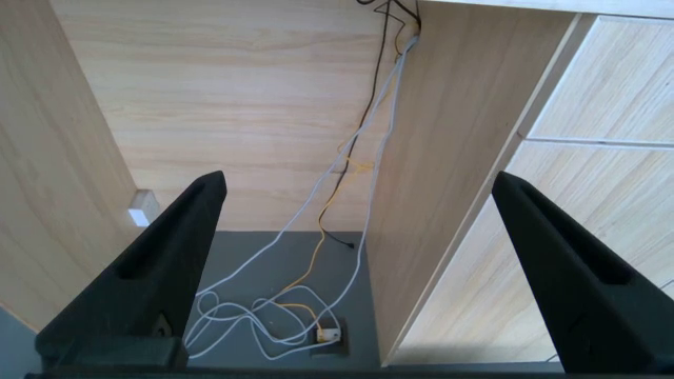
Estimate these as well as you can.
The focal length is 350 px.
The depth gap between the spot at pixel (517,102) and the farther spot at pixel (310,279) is 757 mm.
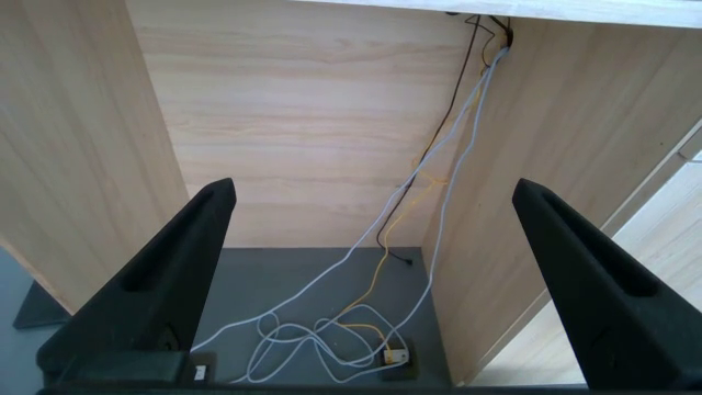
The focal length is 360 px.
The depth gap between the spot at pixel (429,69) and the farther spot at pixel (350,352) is 224 mm.
